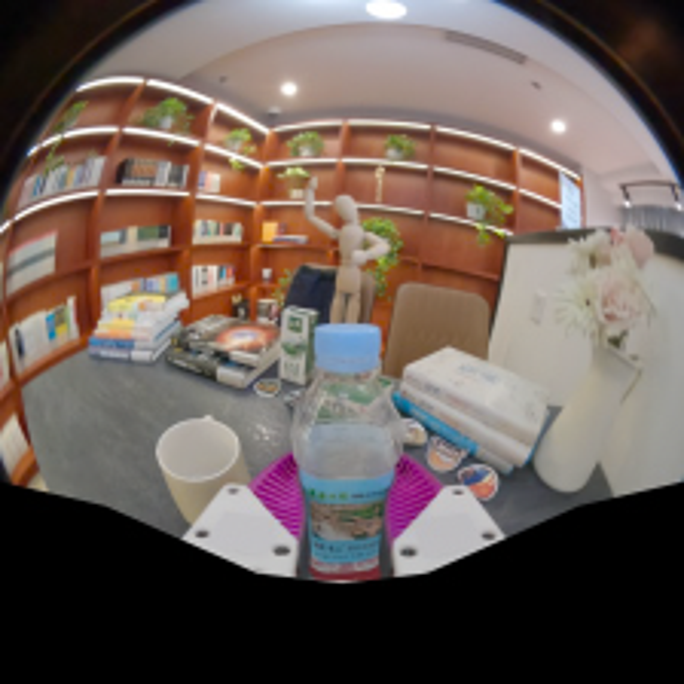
Query: Which is nearer to us in this shot, the spot at (x=184, y=300) or the spot at (x=245, y=251)?
A: the spot at (x=184, y=300)
B: the spot at (x=245, y=251)
Result: A
Query: depth of the spot at (x=371, y=432)
(Unit: m) A rough figure will do.
Result: 0.1 m
Query: ok so the spot at (x=288, y=178) and the spot at (x=526, y=407), which one is further away from the camera in this shot
A: the spot at (x=288, y=178)
B: the spot at (x=526, y=407)
Result: A
Query: What's the z-distance of the spot at (x=389, y=300) from the camera?
A: 2.4 m
B: 1.2 m
Result: A
Query: What is the Euclidean distance between the spot at (x=184, y=300) and the spot at (x=371, y=432)?
A: 0.7 m
B: 0.3 m
Result: A
Query: Depth estimate for the spot at (x=276, y=221), please.
A: 1.5 m
B: 2.5 m
Result: B
Query: Distance between the spot at (x=526, y=407) and the spot at (x=245, y=251) please
A: 2.8 m
B: 9.5 m
C: 5.2 m
Result: A
